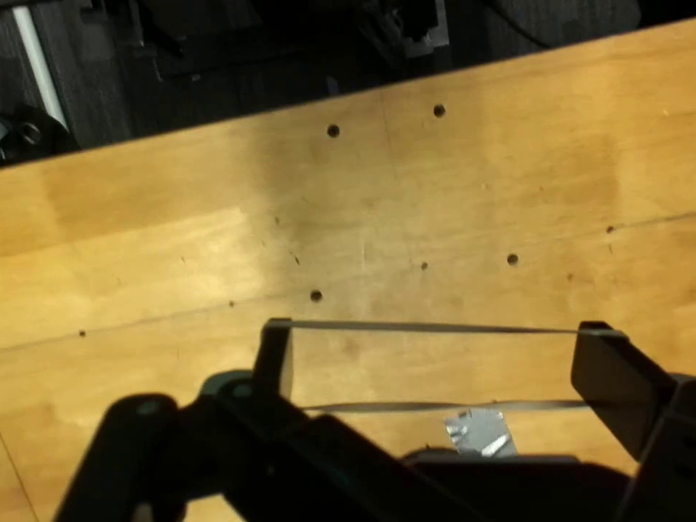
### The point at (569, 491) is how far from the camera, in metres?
Roughly 0.089 m

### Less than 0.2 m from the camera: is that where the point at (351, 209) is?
Nope

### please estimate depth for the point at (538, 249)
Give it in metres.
Roughly 0.433 m

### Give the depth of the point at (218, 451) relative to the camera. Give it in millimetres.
Roughly 112 mm

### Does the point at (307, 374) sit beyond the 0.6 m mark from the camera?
Nope

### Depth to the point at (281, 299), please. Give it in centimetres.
Roughly 44.1 cm

